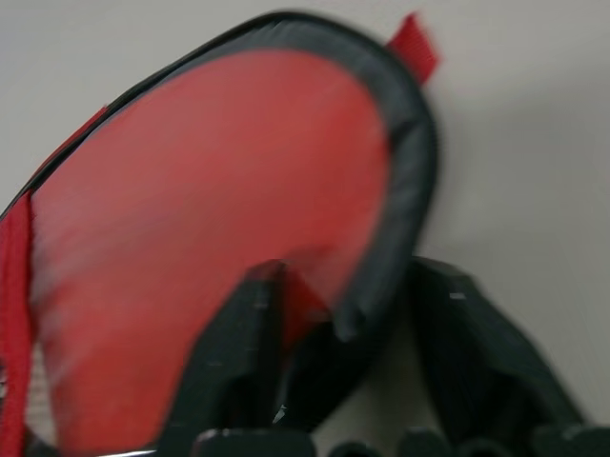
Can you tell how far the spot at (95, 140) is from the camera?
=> roughly 18.0 centimetres
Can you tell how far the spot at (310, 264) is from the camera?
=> roughly 10.3 centimetres
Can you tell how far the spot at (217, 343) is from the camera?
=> roughly 6.6 centimetres
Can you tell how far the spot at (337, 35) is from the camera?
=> roughly 13.6 centimetres
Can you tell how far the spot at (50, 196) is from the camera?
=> roughly 17.6 centimetres
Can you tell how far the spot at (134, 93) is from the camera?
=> roughly 18.6 centimetres
